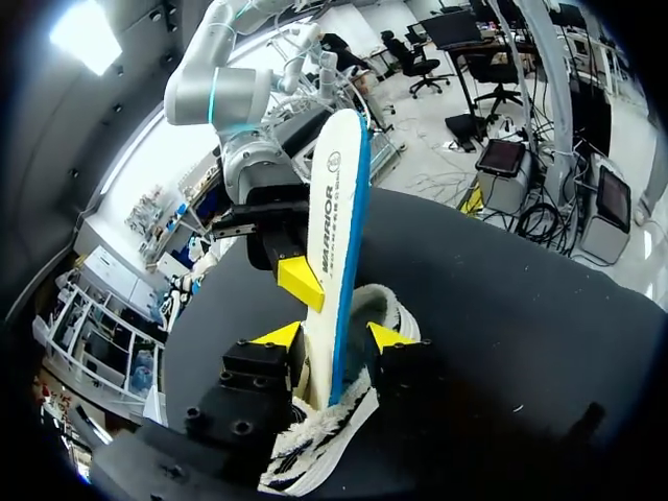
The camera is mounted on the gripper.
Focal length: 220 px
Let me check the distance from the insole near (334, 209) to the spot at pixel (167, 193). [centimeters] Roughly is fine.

472 cm

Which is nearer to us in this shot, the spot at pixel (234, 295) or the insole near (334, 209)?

The insole near (334, 209)

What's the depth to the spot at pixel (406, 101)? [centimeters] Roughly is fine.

258 cm

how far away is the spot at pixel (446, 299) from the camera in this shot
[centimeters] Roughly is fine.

18 cm

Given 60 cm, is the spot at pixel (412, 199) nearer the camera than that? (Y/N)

Y

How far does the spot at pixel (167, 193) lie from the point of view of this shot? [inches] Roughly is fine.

131 in

